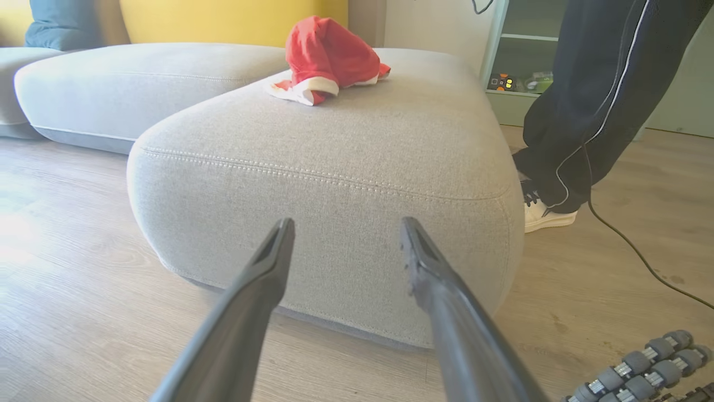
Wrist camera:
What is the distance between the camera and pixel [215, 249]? 39.2 centimeters from the camera.
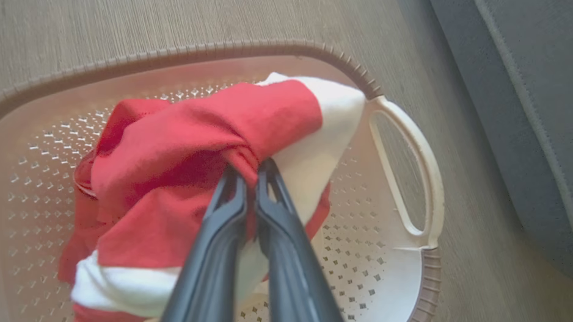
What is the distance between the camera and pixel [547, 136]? 32.2 centimeters from the camera.
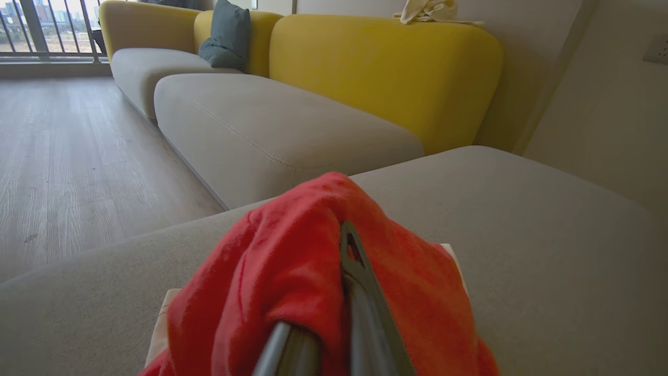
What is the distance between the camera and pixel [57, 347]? 17.2 centimeters from the camera.
